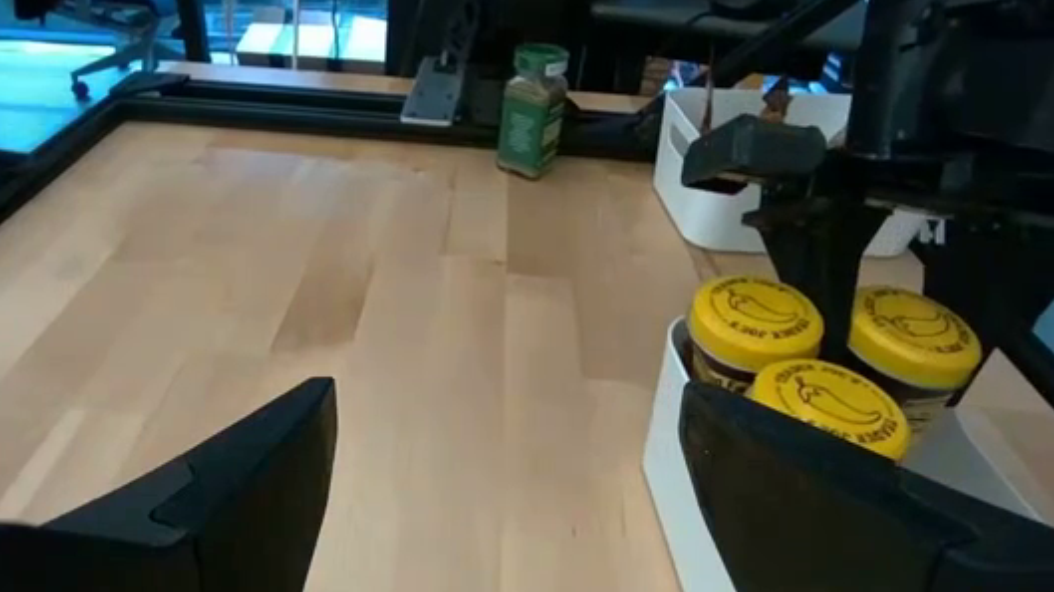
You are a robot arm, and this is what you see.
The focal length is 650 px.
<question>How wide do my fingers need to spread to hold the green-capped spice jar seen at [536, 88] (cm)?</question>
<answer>5.1 cm</answer>
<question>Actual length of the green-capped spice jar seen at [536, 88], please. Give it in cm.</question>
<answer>11.0 cm</answer>
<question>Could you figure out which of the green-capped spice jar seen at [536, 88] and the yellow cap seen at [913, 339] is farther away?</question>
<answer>The green-capped spice jar</answer>
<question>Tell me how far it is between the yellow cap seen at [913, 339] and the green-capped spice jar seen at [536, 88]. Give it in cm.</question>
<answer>36.5 cm</answer>
